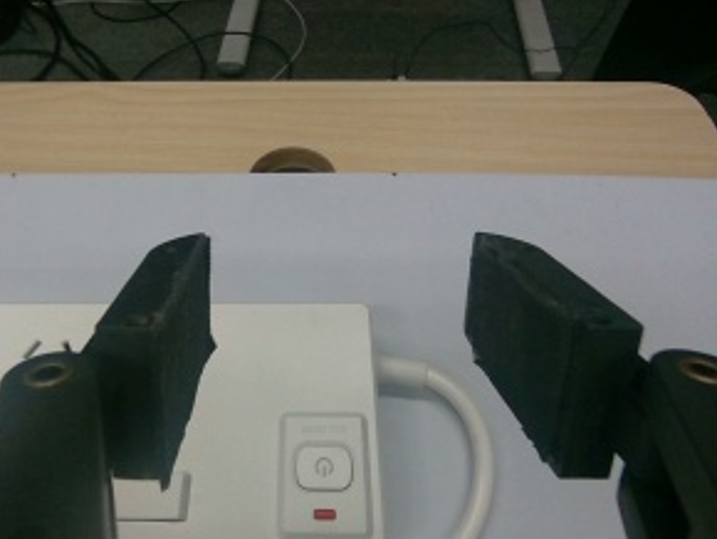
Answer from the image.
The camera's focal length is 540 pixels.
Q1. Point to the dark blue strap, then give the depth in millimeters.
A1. I don't see the dark blue strap anywhere in the frame.

